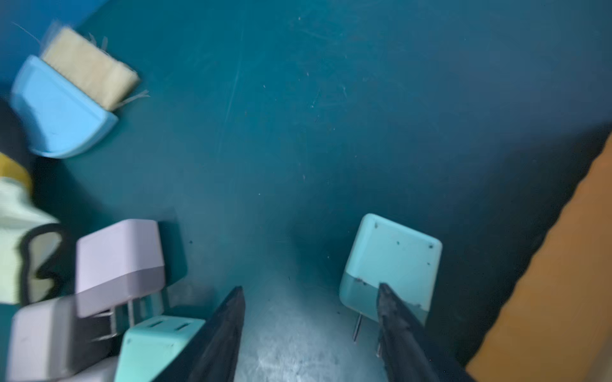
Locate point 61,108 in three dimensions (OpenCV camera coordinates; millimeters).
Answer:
(-218, -61, 191)

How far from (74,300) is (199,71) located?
17.3cm

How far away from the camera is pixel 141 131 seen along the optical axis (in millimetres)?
178

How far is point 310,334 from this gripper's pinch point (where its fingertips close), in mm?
50

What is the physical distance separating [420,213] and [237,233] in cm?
12.1

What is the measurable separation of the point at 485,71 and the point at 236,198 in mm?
194

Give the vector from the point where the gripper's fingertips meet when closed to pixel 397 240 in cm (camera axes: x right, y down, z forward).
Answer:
(4.2, -2.3, 1.6)

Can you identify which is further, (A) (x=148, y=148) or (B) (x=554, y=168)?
(A) (x=148, y=148)

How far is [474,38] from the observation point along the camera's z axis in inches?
6.12

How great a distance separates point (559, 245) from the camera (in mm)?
111

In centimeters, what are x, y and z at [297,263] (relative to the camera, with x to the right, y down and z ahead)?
(-0.5, 4.9, 13.9)

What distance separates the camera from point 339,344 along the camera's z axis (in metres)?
0.13

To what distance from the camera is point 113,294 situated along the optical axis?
0.13 meters

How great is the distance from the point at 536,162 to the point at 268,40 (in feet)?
0.67

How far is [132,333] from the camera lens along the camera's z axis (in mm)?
114

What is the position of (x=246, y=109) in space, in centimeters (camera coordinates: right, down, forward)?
(-4.6, -5.3, 16.8)

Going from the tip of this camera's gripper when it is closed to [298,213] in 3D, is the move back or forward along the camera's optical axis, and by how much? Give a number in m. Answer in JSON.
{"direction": "forward", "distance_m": 0.052}

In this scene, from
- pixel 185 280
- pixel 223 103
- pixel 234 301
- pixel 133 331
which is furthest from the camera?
pixel 223 103

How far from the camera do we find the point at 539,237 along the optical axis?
0.12 meters

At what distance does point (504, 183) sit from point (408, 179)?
0.06 meters

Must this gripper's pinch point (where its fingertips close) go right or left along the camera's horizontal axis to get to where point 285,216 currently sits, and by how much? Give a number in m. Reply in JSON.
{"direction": "left", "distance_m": 0.018}

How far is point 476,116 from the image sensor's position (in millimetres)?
143

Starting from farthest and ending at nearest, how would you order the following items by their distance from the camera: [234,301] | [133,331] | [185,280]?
[185,280] > [133,331] > [234,301]

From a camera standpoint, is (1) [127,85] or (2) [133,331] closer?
(2) [133,331]

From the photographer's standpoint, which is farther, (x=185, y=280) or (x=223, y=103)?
(x=223, y=103)

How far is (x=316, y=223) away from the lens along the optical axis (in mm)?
143

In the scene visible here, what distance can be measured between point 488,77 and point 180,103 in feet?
0.76
